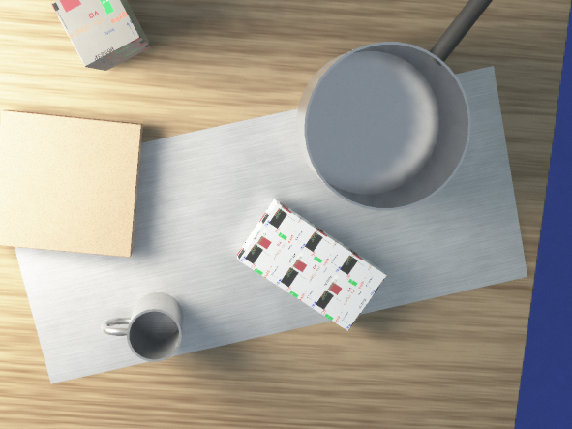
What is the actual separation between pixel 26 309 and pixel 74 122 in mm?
264

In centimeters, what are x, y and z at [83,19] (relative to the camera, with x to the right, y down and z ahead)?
(-21.2, -20.4, 85.8)

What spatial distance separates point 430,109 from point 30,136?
0.52 m

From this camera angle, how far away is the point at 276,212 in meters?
1.07

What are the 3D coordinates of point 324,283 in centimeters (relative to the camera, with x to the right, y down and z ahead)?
(5.1, 9.0, 108.8)

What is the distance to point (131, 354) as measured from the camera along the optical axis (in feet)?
3.66

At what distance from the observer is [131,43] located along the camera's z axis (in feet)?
2.86

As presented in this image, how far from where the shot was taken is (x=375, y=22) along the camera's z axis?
3.554ft

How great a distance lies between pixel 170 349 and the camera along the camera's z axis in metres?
1.05

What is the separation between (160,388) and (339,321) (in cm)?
26.4

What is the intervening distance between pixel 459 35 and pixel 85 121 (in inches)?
18.38

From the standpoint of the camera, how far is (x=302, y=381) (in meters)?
1.15

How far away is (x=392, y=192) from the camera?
1098 mm

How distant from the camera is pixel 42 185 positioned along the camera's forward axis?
103.9 cm
